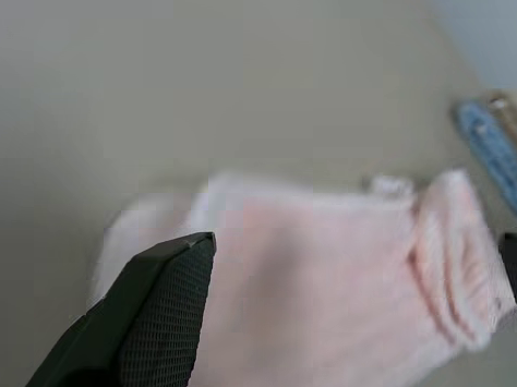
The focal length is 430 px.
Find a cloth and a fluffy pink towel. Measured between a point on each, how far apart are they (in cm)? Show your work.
Cloth: pixel (479, 128), depth ≈ 54.7 cm
Fluffy pink towel: pixel (343, 297), depth ≈ 22.8 cm
Difference across the image ≈ 25.0 cm
Depth difference = 54.7 - 22.8 = 31.9 cm
Total distance = sqrt(difference across the image^2 + depth difference^2) = sqrt(25.0^2 + 31.9^2) = 40.5 cm
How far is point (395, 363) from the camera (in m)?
0.235
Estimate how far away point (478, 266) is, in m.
0.311
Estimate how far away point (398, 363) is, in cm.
23.7
